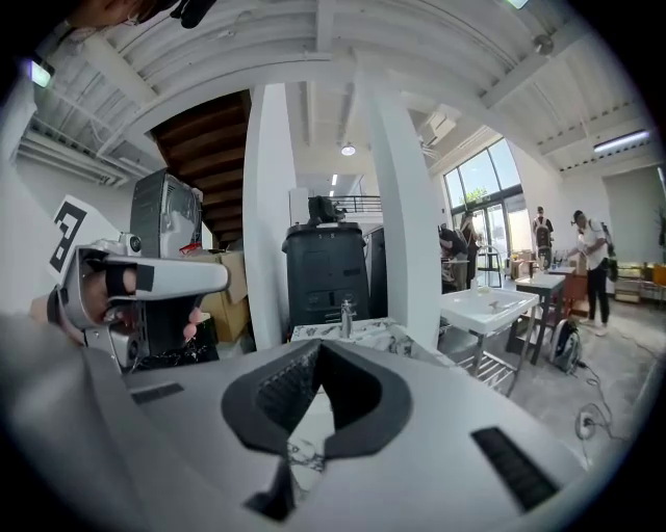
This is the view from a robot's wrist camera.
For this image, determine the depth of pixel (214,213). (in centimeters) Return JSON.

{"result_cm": 209.1}

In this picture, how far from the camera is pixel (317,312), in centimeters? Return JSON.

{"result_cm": 96.8}

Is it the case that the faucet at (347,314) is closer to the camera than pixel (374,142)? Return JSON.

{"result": true}

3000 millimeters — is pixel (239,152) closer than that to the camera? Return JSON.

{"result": true}

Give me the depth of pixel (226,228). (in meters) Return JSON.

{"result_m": 2.303}

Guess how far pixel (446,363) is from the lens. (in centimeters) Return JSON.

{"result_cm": 30.7}

